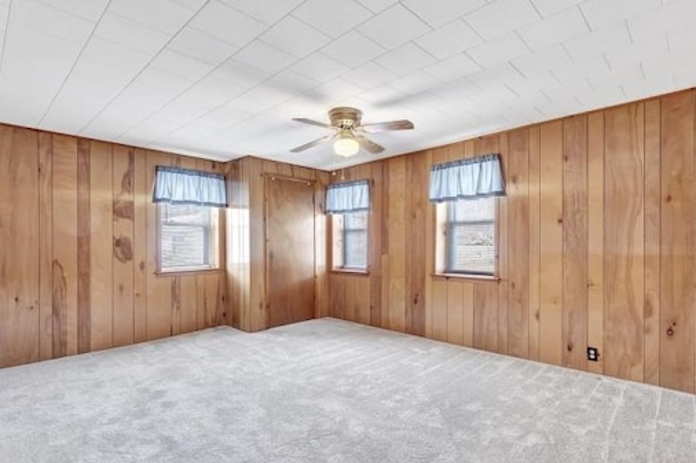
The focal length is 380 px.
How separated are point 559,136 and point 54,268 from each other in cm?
515

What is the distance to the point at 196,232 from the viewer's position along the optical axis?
17.2 ft

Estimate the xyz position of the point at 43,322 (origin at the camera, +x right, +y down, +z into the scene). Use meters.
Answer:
(-3.01, 0.91, 4.03)

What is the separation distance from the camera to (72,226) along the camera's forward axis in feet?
13.9

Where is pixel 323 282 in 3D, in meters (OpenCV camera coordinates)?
(-0.34, 0.78, 5.84)

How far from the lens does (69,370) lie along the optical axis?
12.0 feet

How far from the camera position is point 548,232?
11.3 ft

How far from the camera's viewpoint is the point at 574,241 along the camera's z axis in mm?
3271

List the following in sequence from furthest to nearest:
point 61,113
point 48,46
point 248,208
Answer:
point 248,208, point 61,113, point 48,46

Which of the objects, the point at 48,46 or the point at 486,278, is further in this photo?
the point at 486,278

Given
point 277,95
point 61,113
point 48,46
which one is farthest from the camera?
point 61,113

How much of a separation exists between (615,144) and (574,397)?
2089mm

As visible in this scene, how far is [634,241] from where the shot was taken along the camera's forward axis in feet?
9.58

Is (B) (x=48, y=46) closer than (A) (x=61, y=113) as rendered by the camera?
Yes

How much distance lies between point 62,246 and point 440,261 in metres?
4.05

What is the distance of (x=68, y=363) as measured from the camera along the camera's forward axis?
152 inches

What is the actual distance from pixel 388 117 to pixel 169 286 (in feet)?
11.2

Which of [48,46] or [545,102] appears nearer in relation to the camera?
[48,46]

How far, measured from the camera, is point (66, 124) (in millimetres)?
3847

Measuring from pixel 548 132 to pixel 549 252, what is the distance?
1136mm

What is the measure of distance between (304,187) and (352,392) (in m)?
3.39

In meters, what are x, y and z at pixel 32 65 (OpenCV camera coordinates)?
(-1.98, -1.05, 2.60)

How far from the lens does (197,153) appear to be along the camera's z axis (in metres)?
4.92
